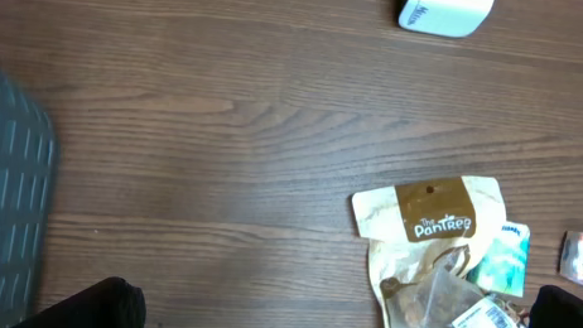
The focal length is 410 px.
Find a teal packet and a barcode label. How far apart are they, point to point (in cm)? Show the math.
Teal packet: at (497, 275), depth ≈ 41.4 cm
Barcode label: at (486, 327), depth ≈ 36.8 cm
Offset in the image plane ≈ 4.4 cm
Depth offset = 41.4 − 36.8 = 4.6 cm
Straight-line distance = √(offset in the image plane² + depth offset²) = √(4.4² + 4.6²) = 6.4 cm
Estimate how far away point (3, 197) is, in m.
0.275
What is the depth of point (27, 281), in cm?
33.8
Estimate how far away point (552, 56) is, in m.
0.499
